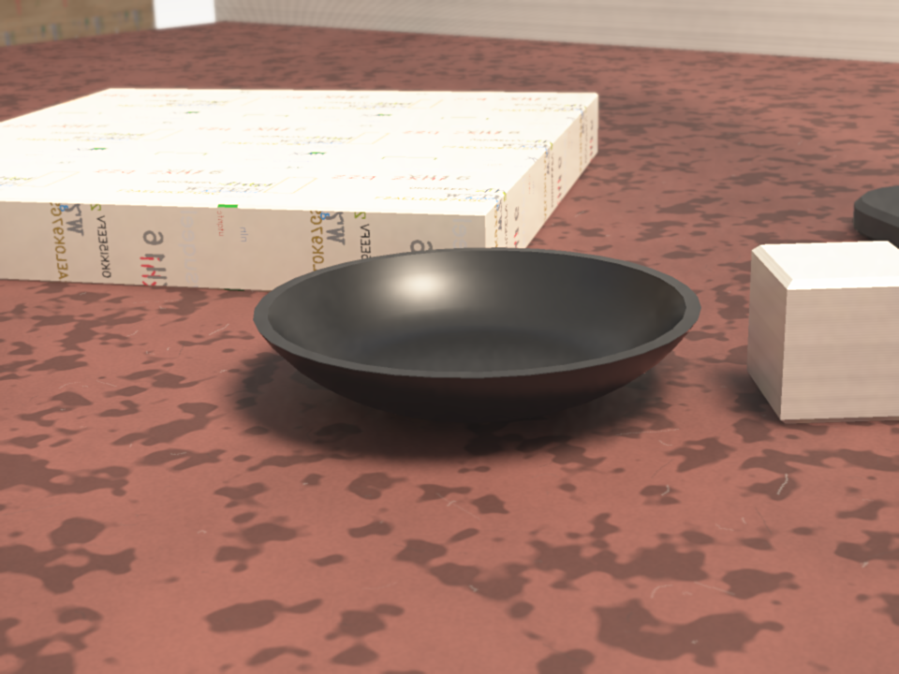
How much distance separates the camera from the spot at (339,99)? -> 53.6 cm
Nearer to camera: the spot at (59,153), or the spot at (13,521)? -> the spot at (13,521)
whats closer to the camera the box at (277,181) or the cube at (826,330) -> the cube
Of the bowl at (477,329) and the spot at (202,193), which lies nearer to the camera? -> the bowl at (477,329)
Taking the spot at (754,204) as the reference, how far behind it is the spot at (189,95) in depth? -> 10.4 cm
distance camera the spot at (180,385) -> 30.1 cm
how far apart the bowl at (477,329) and the box at (277,181) -> 9.9 cm
